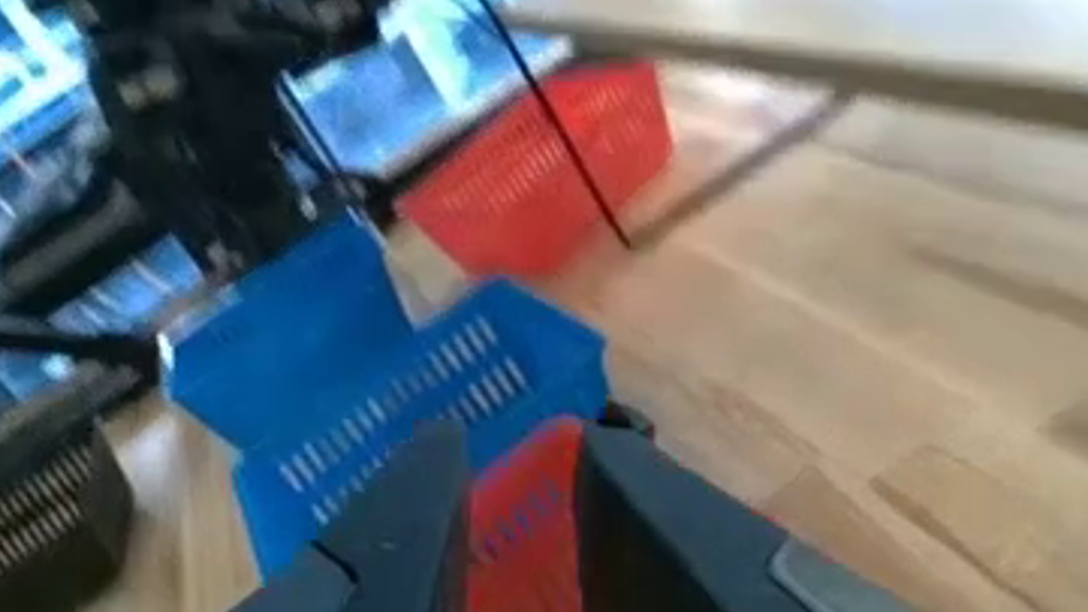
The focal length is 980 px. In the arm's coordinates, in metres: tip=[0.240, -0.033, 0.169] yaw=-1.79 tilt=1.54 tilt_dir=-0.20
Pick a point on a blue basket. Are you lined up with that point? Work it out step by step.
Blue basket: pixel (495, 366)
Going straight down, the gripper lands: below the image
Gap right in the image ≈ -0.058 m
Gap up in the image ≈ 0.320 m
Image right, in the arm's axes = (cos(yaw), sin(yaw)) = (cos(-1.79), sin(-1.79)) = (-0.217, -0.976)
Image up, in the arm's axes = (-sin(yaw), cos(yaw)) = (0.976, -0.217)
Move = gap right · image right + gap up · image up = -0.058 · (-0.217, -0.976) + 0.320 · (0.976, -0.217) = (0.325, -0.013) m
Goal = tip + move = (0.240, -0.033) + (0.325, -0.013) = (0.565, -0.046) m
Length of the move = √(0.325² + (-0.013)²) = 0.325 m
Lined up (within 0.02 m)? 0.325 ≥ 0.02, so no
